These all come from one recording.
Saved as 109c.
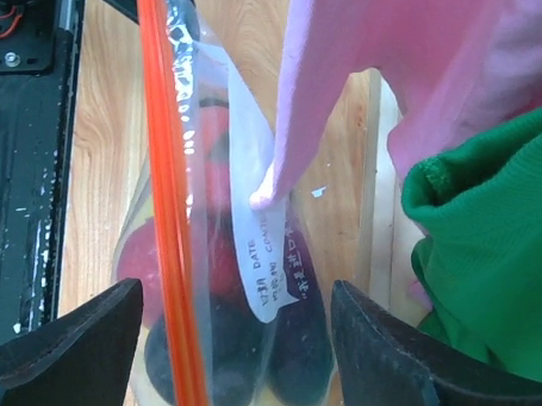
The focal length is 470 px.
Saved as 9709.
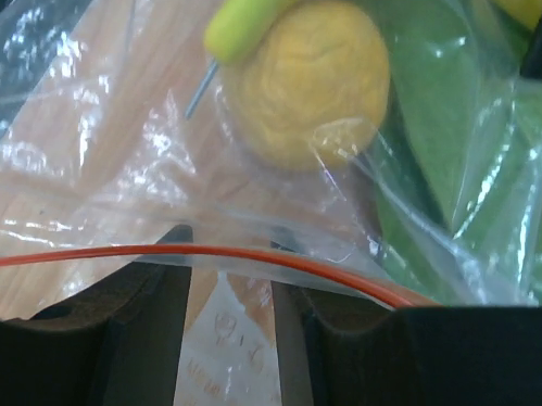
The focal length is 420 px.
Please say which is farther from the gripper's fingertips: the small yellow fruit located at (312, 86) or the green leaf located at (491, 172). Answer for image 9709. the green leaf
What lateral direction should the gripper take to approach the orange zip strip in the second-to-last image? left
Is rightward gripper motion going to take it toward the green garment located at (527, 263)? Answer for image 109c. yep
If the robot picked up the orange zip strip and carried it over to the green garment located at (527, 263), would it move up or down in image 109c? down
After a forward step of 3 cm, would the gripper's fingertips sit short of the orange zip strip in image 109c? yep
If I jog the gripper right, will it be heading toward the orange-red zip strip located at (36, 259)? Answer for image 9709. nope
